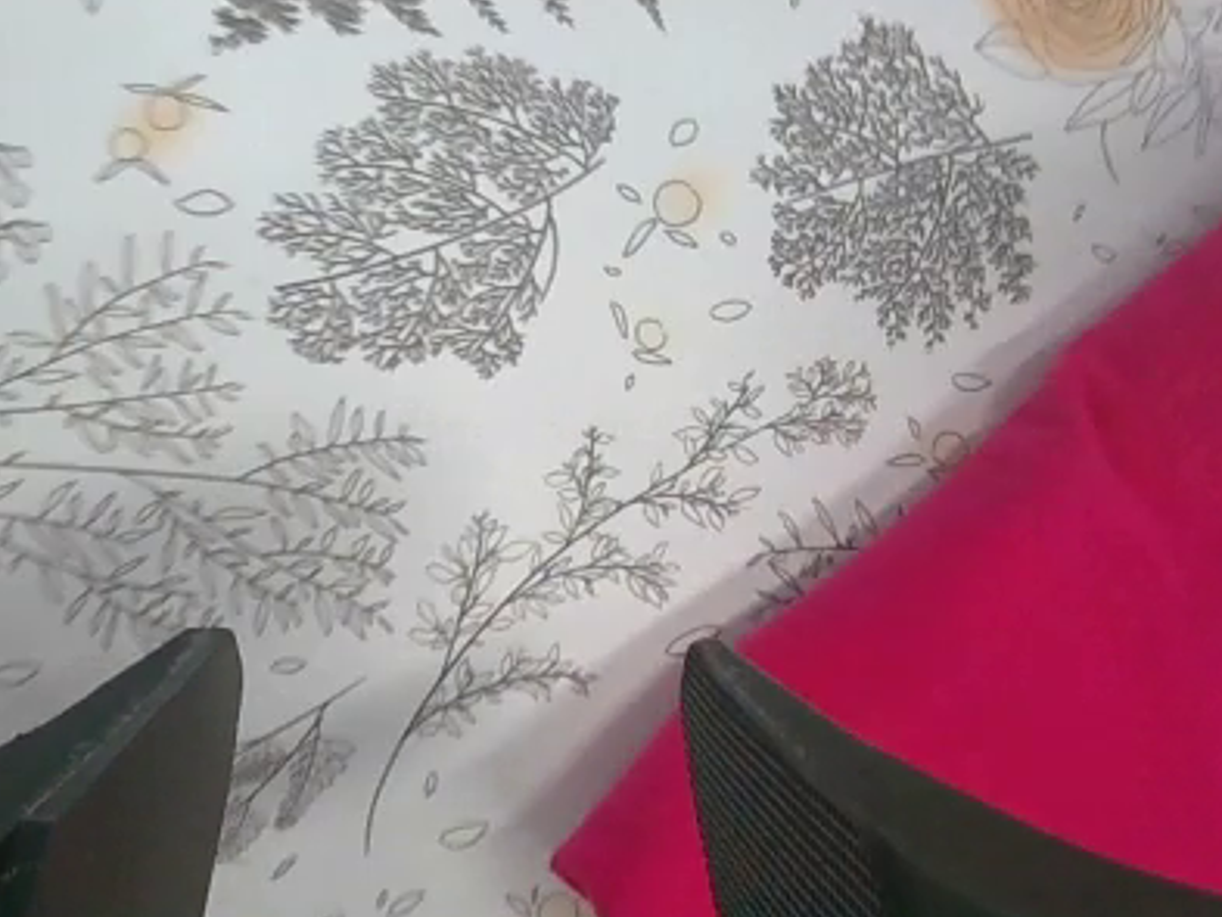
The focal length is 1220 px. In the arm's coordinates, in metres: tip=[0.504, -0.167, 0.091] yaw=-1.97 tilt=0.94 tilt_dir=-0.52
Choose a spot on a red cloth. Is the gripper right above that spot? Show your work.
Red cloth: at (1173, 626)
Spot straight below the gripper: (384, 635)
Error right in the picture ≈ 0.144 m
Error up in the picture ≈ 0.003 m
Picture right, in the arm's axes = (cos(yaw), sin(yaw)) = (cos(-1.97), sin(-1.97)) = (-0.389, -0.921)
Picture up, in the arm's axes = (-sin(yaw), cos(yaw)) = (0.921, -0.389)
Move = error right × picture right + error up × picture up = 0.144 × (-0.389, -0.921) + 0.003 × (0.921, -0.389) = (-0.053, -0.134) m
New position = tip + move = (0.504, -0.167) + (-0.053, -0.134) = (0.451, -0.301) m
Distance to move = √((-0.053)² + (-0.134)²) = 0.144 m
Lined up (within 0.02 m)? 0.144 ≥ 0.02, so no
